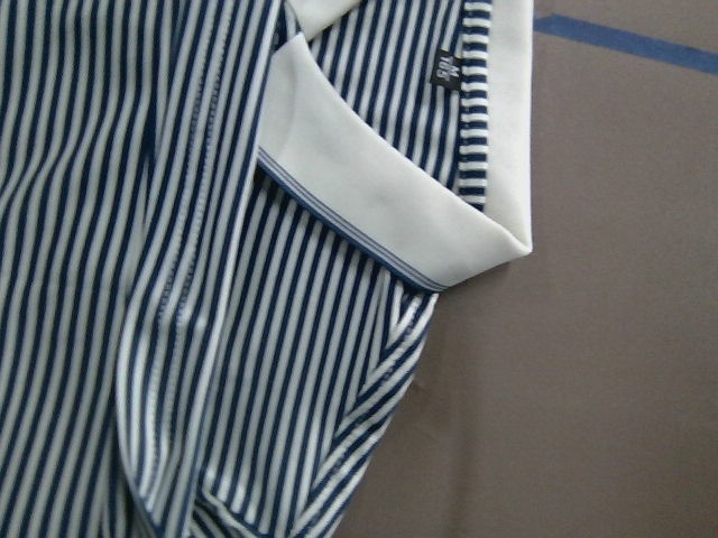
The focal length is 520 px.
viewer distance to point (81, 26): 204 mm.
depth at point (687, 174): 227 mm.
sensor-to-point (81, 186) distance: 199 mm.
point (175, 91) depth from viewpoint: 203 mm.
